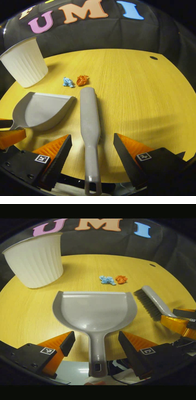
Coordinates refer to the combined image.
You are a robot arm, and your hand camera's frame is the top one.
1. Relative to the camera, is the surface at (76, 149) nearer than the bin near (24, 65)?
Yep.
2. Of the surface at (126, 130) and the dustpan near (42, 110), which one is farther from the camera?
The dustpan near (42, 110) is the farther one.
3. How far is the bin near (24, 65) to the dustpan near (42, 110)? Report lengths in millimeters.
My estimate is 232 millimetres.
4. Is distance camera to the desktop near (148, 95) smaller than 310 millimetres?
Yep.
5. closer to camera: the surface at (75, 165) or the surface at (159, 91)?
The surface at (75, 165) is the nearer one.
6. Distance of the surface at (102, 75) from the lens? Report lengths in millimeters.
Looks like 297 millimetres.
